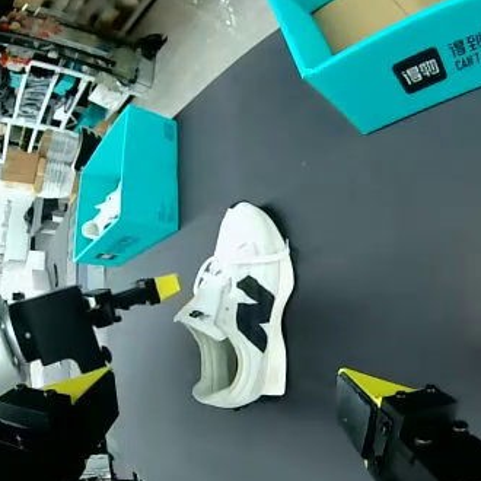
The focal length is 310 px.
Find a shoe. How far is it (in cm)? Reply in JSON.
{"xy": [245, 305], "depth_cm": 38.9}
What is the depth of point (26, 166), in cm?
230.5
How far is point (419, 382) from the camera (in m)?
0.269
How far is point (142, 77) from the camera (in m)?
2.773
